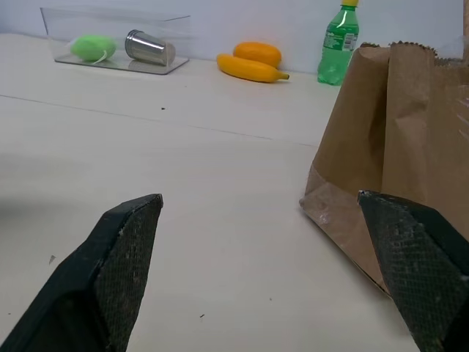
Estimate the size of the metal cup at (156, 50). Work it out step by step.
True size ≈ 10.1 cm
Edge pixels: (125, 40), (174, 57)
Size in pixels = √((174 − 125)² + (57 − 40)²) = 52 px
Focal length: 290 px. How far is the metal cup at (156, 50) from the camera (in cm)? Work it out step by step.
Distance = focal length × true size / size in pixels = 290 × 10.1 / 52 = 56.3 cm
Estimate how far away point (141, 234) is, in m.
0.08
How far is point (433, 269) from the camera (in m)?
0.07
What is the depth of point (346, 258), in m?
0.19
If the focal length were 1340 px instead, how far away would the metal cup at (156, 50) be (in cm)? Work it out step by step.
Distance = focal length × true size / size in pixels = 1340 × 10.1 / 52 = 260.3 cm
